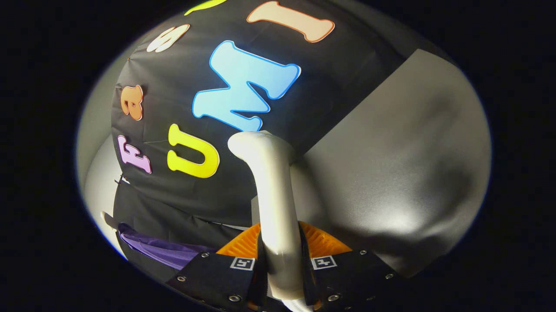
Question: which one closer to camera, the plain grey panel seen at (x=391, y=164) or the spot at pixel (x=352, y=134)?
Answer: The plain grey panel seen at (x=391, y=164).

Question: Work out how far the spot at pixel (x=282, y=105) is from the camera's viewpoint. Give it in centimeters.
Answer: 44.2cm.

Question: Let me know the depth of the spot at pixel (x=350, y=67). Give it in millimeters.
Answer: 333mm.

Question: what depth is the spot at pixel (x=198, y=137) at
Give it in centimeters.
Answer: 51.3cm.

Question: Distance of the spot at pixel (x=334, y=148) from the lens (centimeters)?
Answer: 18.0cm.

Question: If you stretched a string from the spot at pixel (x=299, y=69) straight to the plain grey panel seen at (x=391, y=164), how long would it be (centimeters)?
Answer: 41.2cm.

